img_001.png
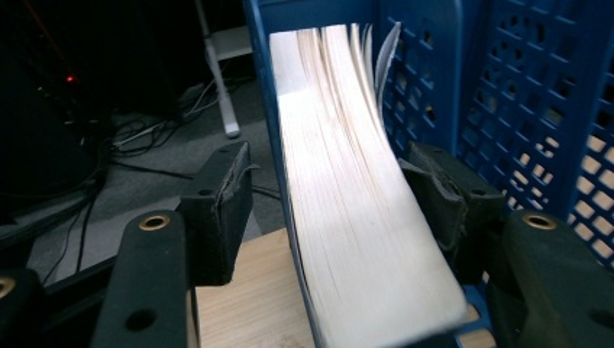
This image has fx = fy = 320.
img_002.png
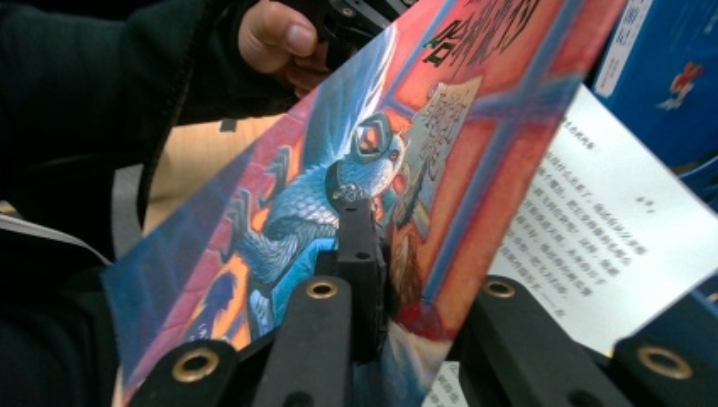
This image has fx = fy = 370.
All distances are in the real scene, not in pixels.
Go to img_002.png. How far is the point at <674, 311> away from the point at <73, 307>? approximately 0.42m
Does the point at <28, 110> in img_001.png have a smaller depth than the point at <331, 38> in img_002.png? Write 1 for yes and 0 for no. 0
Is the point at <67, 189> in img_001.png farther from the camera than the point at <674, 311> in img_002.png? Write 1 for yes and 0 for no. 1
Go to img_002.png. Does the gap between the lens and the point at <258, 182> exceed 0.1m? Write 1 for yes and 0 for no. 1
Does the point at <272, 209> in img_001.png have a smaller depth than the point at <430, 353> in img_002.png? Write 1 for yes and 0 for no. 0
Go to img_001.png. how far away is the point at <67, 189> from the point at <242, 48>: approximately 1.04m
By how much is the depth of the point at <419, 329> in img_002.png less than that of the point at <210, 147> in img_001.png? 1.48m
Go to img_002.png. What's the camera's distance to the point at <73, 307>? approximately 0.31m
